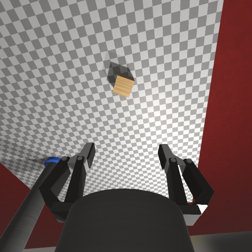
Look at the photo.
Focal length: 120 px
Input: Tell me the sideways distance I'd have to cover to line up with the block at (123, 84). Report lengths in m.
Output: 0.012 metres to the left.
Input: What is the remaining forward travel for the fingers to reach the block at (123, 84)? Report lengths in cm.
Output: 23.9 centimetres.
